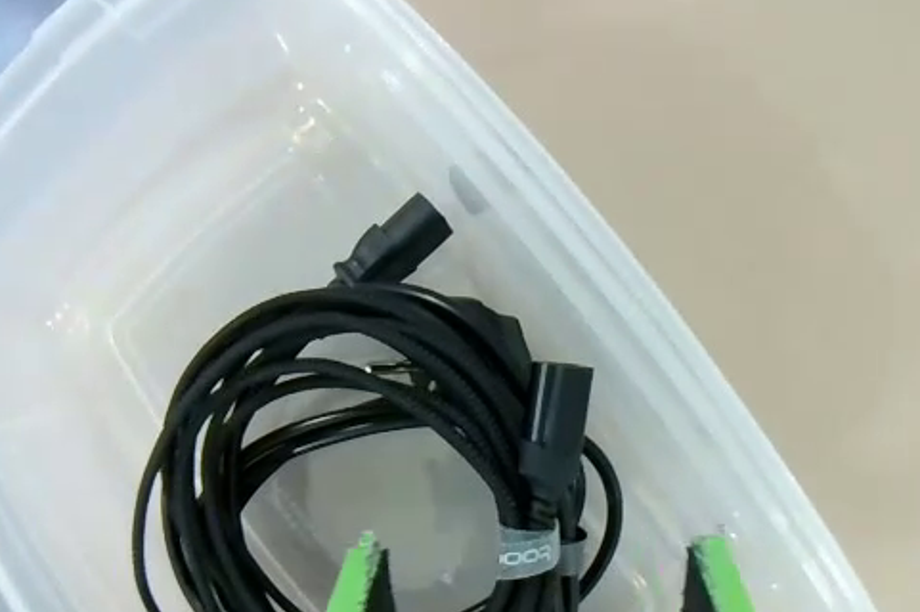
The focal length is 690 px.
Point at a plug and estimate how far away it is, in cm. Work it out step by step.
Position in the image: (394, 247)
Edge pixels: (368, 229), (410, 274)
Apparent span = √((410 - 368)² + (274 - 229)²) = 62 px
Actual span ≈ 2.2 cm
Depth = focal length × actual span / apparent span = 690 × 2.2 / 62 = 24.5 cm
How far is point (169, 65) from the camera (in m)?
0.199
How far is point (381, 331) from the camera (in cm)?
19.7
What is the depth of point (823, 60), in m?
0.275
